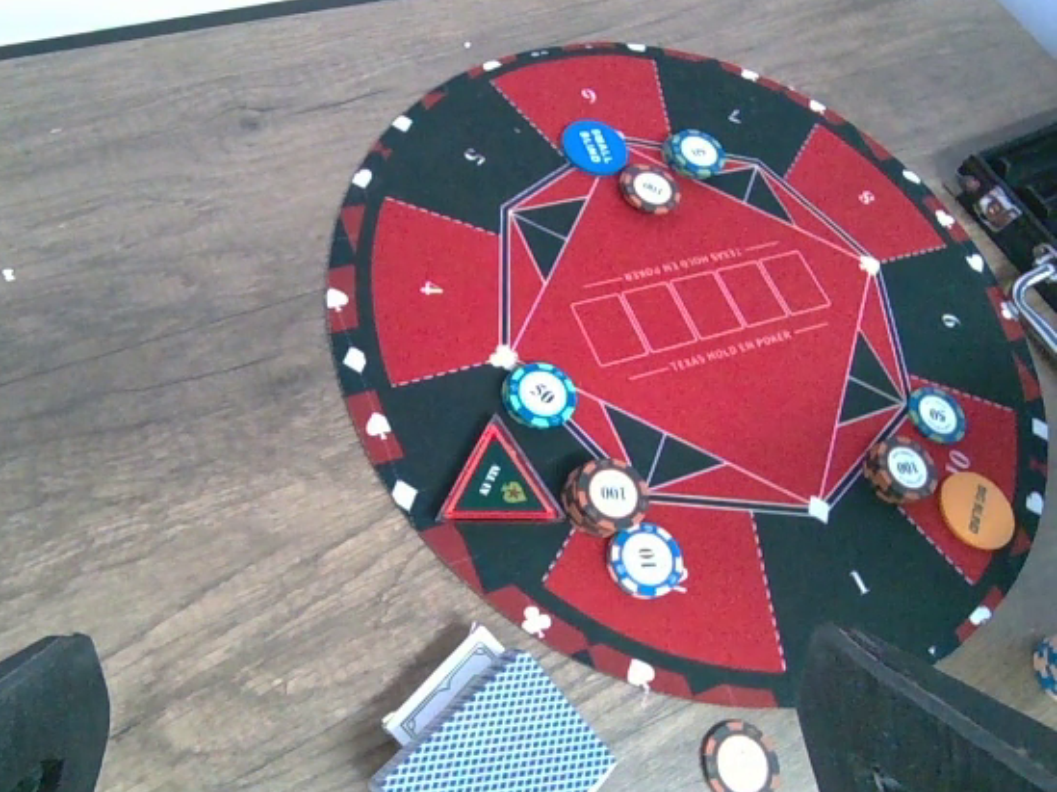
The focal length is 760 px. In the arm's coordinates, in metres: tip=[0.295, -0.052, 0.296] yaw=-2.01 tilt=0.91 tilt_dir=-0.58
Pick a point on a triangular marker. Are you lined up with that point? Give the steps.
Triangular marker: pixel (499, 486)
Going straight down, the gripper lands at: (351, 749)
Gap right in the picture ≈ 0.073 m
Gap up in the picture ≈ 0.131 m
Picture right, in the arm's axes = (cos(yaw), sin(yaw)) = (cos(-2.01), sin(-2.01)) = (-0.425, -0.905)
Picture up, in the arm's axes = (-sin(yaw), cos(yaw)) = (0.905, -0.425)
Move = gap right · picture right + gap up · picture up = 0.073 · (-0.425, -0.905) + 0.131 · (0.905, -0.425) = (0.088, -0.122) m
Goal = tip + move = (0.295, -0.052) + (0.088, -0.122) = (0.383, -0.174) m
Length of the move = √(0.088² + (-0.122)²) = 0.150 m
Lined up (within 0.02 m)? 0.150 ≥ 0.02, so no
